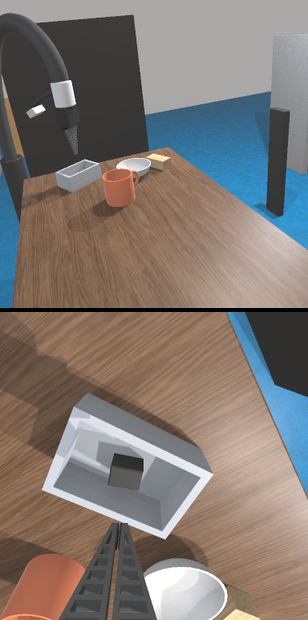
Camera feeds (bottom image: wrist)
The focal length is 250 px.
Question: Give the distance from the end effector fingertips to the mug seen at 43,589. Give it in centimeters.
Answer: Roughly 17.9 cm.

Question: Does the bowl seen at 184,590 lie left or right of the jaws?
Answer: right

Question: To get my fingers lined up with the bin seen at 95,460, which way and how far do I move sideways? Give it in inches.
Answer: 1.3 in left, approximately.

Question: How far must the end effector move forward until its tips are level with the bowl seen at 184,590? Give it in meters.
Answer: 0.102 m along the approach axis.

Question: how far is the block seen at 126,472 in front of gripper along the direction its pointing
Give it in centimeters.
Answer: Around 7.1 cm forward.

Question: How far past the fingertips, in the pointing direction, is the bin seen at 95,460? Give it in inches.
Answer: Looks like 4.0 in.

